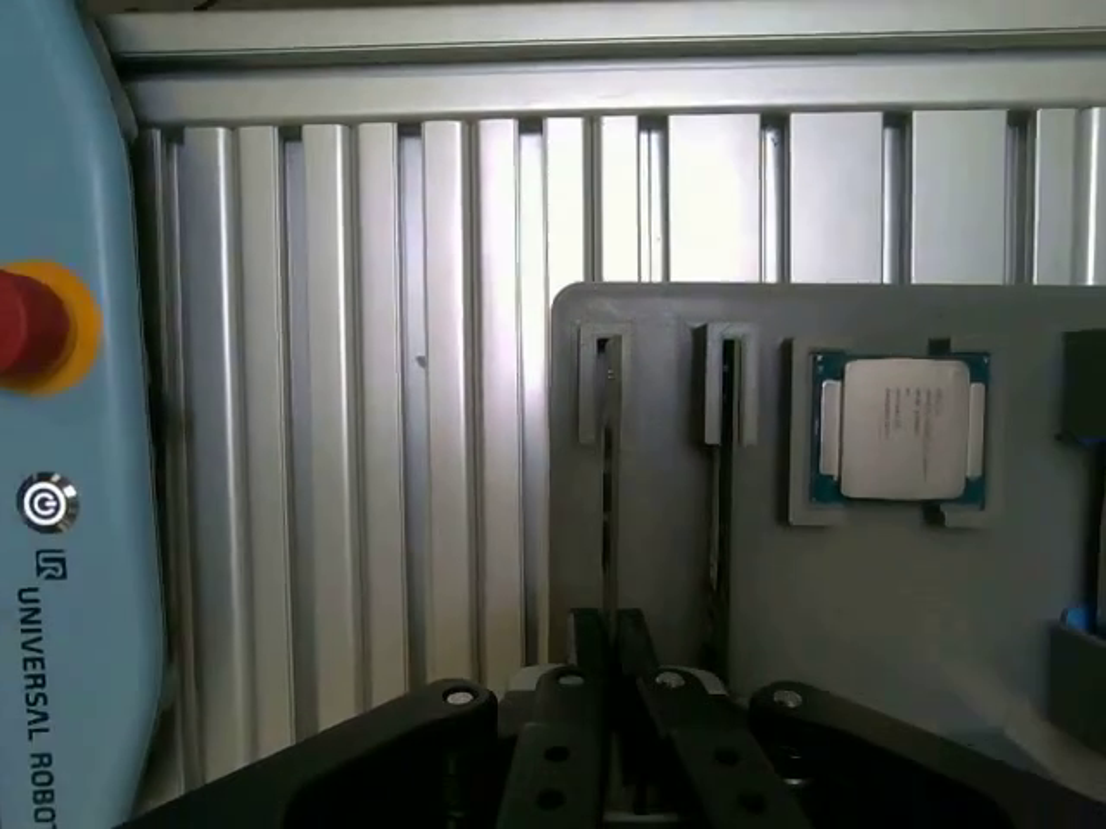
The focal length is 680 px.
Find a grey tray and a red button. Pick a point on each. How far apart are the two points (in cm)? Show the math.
Grey tray: pixel (666, 605), depth: about 22.1 cm
Red button: pixel (26, 325), depth: about 17.0 cm
Difference in the image plane: about 18.9 cm
Depth difference = 22.1 - 17.0 = 5.1 cm
Straight-line distance = sqrt(difference in the image plane^2 + depth difference^2) = sqrt(18.9^2 + 5.1^2) = 19.6 cm
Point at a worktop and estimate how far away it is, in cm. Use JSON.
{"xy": [398, 346], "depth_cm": 22.8}
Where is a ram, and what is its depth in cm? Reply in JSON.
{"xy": [605, 467], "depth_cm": 22.0}
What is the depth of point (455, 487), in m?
0.229
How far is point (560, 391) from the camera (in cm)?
22.1
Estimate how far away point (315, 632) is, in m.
0.232
